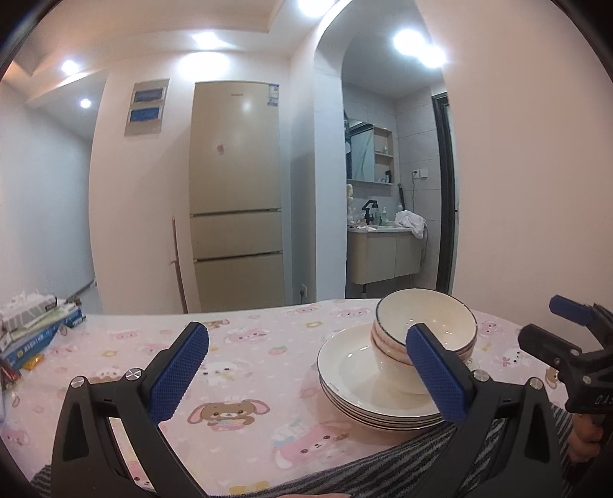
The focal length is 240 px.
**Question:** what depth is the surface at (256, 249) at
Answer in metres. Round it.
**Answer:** I'd say 1.31 metres.

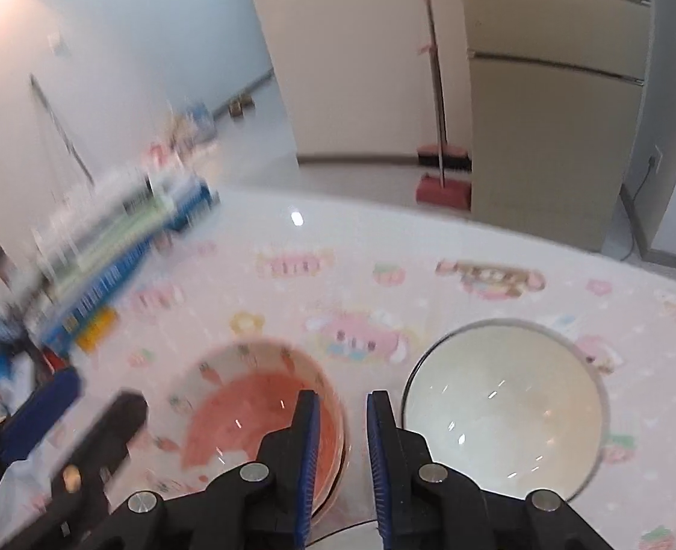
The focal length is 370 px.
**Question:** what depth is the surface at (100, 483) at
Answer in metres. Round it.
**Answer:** I'd say 0.09 metres.

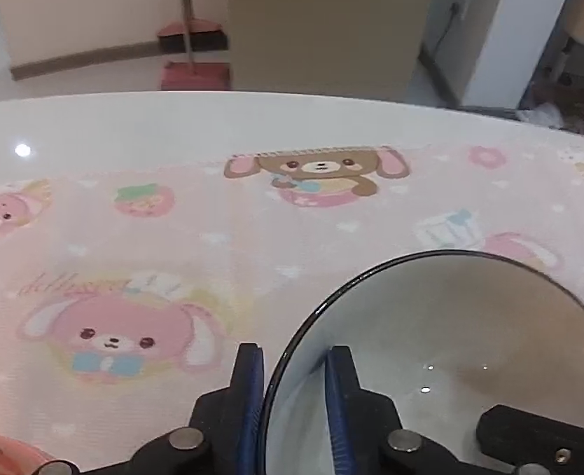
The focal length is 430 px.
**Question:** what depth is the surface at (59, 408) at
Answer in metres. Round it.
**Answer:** I'd say 0.14 metres.

